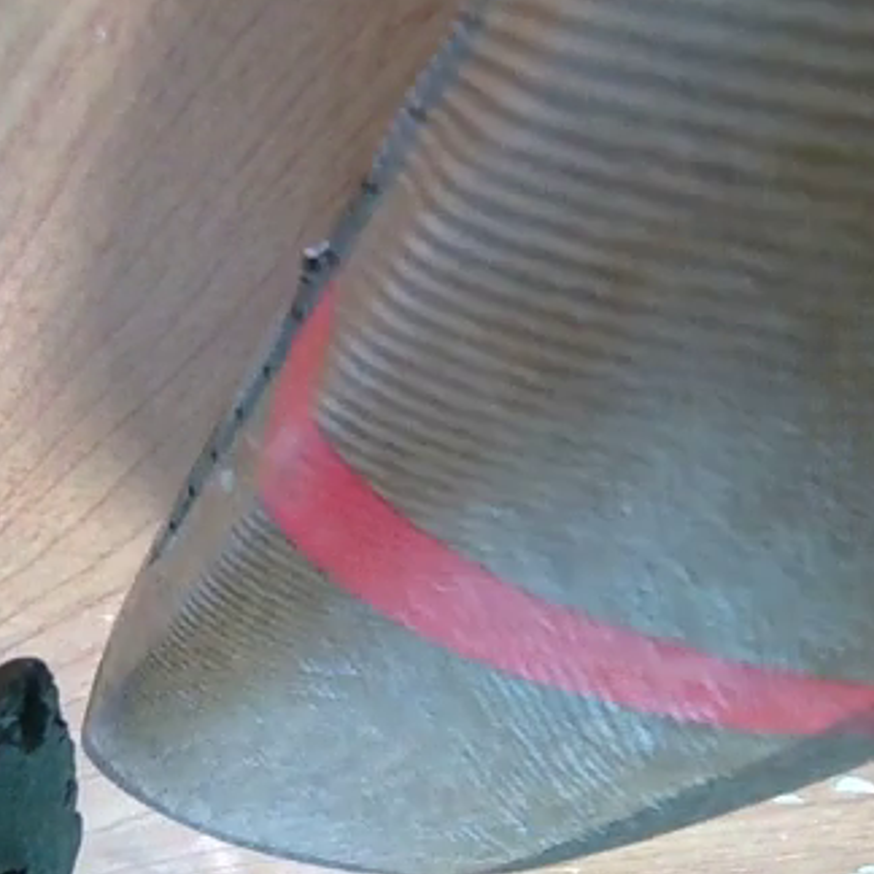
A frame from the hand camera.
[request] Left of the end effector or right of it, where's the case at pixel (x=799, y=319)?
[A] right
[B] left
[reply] A
